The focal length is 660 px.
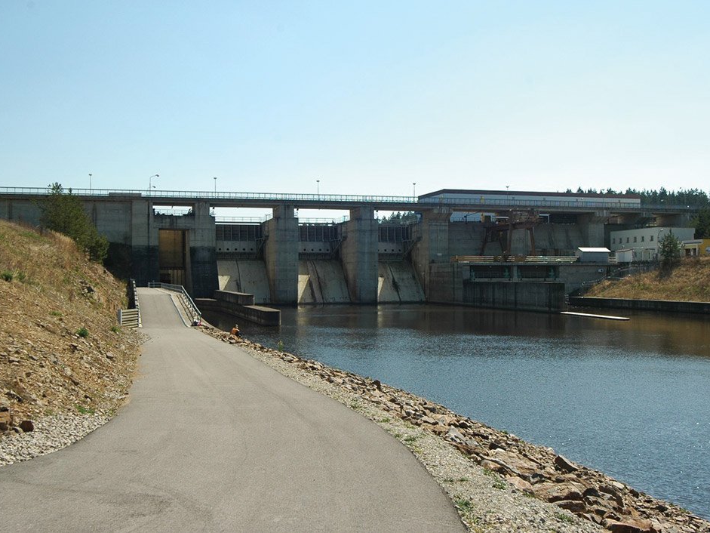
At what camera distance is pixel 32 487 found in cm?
820

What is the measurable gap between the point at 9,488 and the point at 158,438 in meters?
3.11

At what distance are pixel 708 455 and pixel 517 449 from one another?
191 inches

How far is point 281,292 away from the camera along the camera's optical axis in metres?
63.0

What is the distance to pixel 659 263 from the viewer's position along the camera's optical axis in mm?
63888

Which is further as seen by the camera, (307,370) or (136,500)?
(307,370)

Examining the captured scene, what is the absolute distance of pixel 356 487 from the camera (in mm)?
8759

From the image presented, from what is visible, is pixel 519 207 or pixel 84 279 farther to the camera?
pixel 519 207

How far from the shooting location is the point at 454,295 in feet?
217

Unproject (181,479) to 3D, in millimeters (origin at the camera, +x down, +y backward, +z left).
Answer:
(2863, -8799, 2331)

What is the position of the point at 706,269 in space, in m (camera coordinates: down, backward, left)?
(0.24, -59.20, -31.36)

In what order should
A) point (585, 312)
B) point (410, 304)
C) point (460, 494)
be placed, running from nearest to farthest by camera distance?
point (460, 494) → point (585, 312) → point (410, 304)

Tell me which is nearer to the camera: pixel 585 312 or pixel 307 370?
pixel 307 370

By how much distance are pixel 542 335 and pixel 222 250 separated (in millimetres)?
37957

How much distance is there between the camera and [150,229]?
62.1 meters

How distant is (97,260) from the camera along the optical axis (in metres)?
48.8

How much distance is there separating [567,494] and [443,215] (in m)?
62.1

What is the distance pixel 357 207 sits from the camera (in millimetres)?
67888

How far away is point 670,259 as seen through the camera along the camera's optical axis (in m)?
63.0

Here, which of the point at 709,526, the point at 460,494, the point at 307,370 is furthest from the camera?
the point at 307,370

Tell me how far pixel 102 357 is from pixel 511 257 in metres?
55.7

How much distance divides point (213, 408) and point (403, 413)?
4.92m

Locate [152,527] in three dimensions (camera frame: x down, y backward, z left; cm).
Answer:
(285, -717, 221)
